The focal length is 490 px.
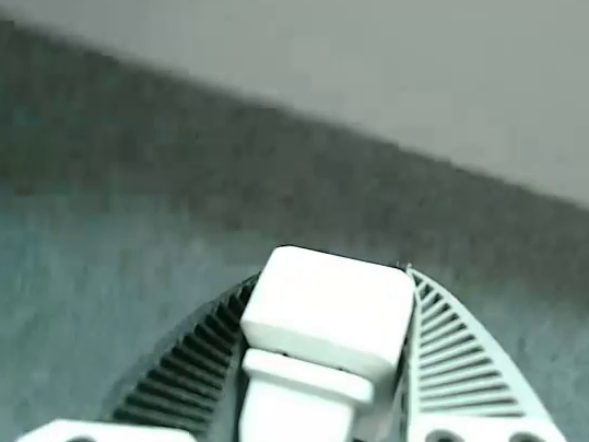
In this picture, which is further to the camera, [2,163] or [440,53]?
[440,53]

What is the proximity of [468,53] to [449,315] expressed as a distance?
0.866 feet

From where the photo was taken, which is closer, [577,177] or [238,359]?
[238,359]

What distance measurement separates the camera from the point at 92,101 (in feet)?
0.962

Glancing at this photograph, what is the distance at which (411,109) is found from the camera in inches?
14.69

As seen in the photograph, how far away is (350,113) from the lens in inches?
15.01

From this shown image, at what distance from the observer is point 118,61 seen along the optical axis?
0.308 meters

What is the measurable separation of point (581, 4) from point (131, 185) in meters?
0.275

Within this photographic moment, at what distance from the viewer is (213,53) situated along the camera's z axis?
348 millimetres

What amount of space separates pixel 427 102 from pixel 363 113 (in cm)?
4.9

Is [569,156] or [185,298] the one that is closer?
[185,298]

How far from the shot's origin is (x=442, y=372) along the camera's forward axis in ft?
0.297

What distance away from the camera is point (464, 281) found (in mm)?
344

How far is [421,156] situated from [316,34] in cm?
11.9

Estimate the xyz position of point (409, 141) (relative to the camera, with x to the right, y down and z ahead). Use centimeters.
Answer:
(8.8, -6.1, 37.6)

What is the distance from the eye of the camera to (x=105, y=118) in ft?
0.960

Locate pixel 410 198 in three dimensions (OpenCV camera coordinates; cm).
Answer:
(8.3, -1.6, 35.2)
